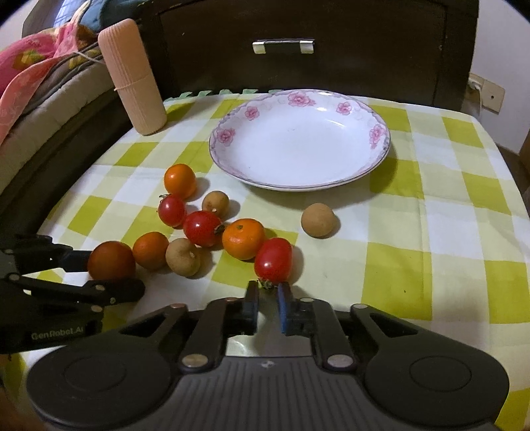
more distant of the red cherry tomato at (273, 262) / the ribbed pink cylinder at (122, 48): The ribbed pink cylinder
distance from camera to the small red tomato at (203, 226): 18.4 cm
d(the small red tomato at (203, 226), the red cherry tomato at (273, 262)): 6.3 cm
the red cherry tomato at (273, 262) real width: 2.4 cm
